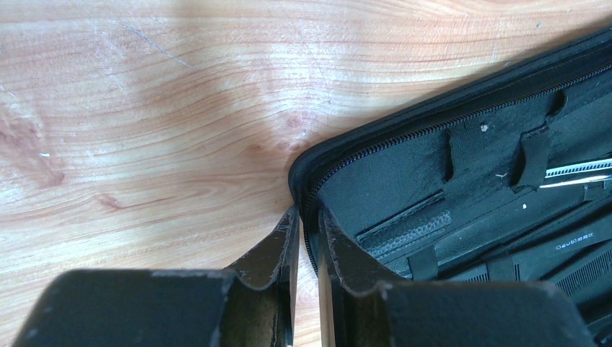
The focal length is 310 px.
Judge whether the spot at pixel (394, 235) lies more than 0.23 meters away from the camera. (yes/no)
No.
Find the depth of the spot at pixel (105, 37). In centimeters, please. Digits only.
9.4
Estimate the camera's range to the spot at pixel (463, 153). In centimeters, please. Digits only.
16.2
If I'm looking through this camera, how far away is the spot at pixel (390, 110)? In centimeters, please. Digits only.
14.1
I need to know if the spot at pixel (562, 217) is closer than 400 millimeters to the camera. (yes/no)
Yes.
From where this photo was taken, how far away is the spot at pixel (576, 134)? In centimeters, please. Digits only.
18.3
